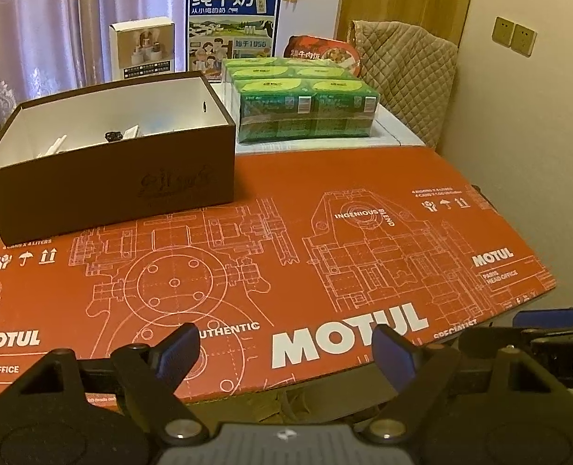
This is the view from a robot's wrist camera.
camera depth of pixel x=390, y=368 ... 0.116 m
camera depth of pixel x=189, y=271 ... 0.377 m
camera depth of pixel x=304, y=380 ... 0.295 m
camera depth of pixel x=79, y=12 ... 1.150 m
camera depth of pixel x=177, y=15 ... 1.373 m
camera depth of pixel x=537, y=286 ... 0.405 m
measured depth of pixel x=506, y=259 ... 0.441 m
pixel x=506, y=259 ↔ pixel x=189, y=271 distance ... 0.439 m
